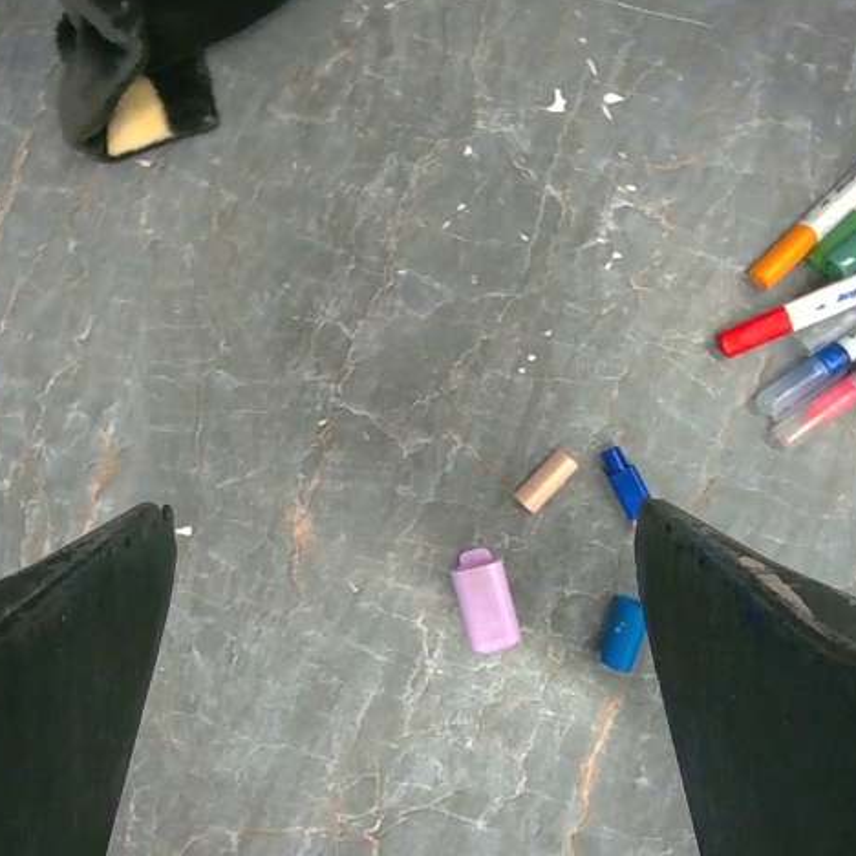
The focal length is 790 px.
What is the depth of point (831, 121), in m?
0.35
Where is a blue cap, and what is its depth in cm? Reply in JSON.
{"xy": [622, 637], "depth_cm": 35.2}
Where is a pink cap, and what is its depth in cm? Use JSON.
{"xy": [481, 589], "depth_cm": 35.2}
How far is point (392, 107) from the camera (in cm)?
37.0
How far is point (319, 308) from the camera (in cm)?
37.4
